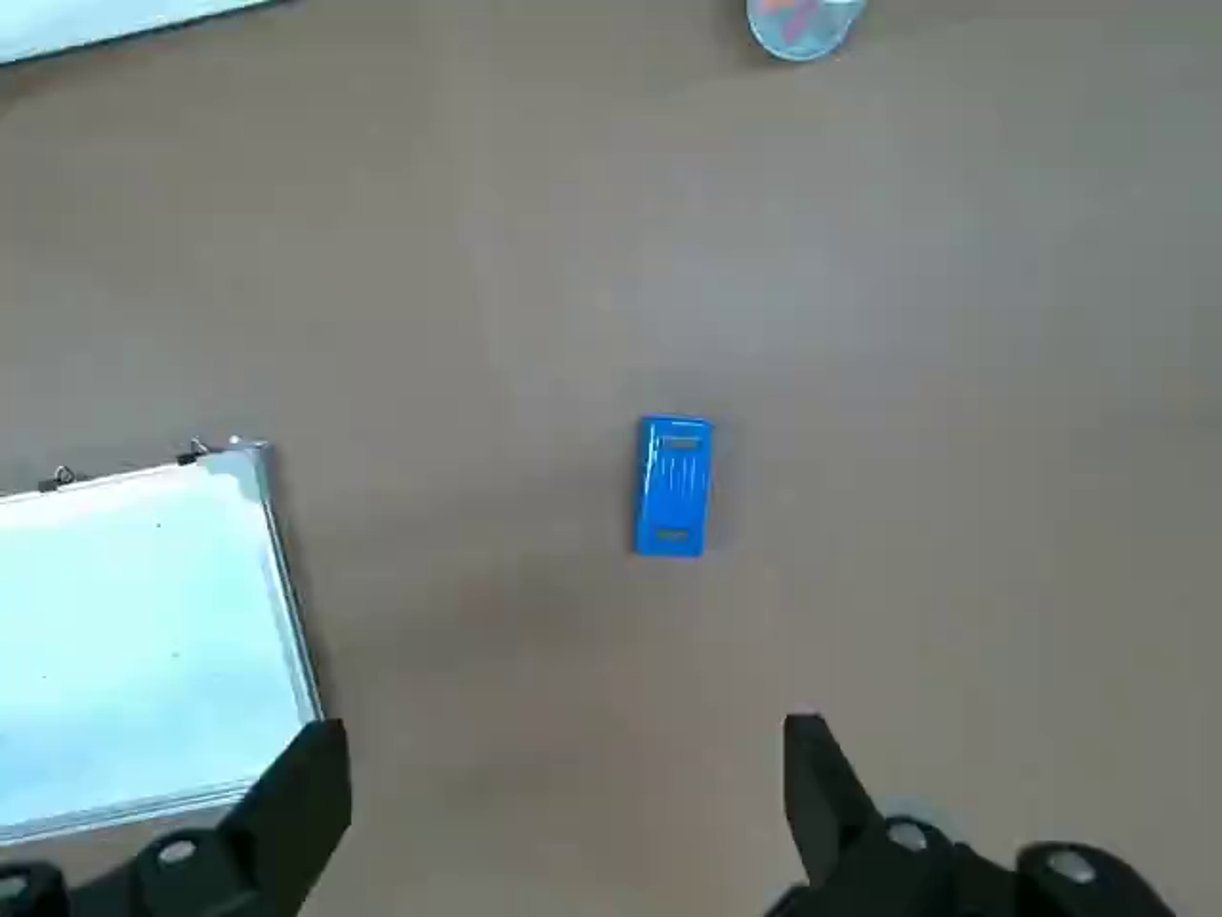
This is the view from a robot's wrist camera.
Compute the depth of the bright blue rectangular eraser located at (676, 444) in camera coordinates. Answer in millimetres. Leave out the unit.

562

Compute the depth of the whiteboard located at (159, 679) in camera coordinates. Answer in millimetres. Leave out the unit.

624

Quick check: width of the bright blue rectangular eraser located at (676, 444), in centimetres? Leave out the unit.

5.3

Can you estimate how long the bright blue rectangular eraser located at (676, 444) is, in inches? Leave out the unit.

4.2

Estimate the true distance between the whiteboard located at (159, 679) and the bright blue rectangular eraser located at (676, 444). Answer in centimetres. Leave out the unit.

48.2

